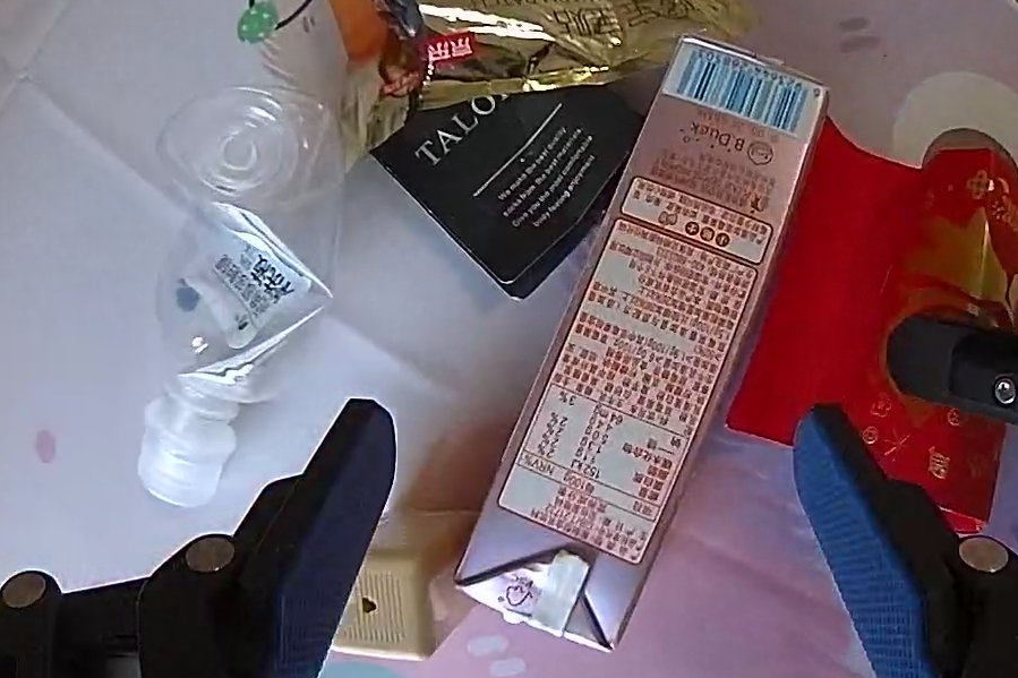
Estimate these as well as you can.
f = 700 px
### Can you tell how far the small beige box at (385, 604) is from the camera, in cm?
12.7

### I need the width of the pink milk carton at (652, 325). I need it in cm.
3.7

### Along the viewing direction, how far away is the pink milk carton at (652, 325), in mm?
145

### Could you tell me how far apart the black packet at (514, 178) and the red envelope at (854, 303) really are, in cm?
10.0

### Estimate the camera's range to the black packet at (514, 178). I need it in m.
0.196

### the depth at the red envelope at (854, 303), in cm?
18.1

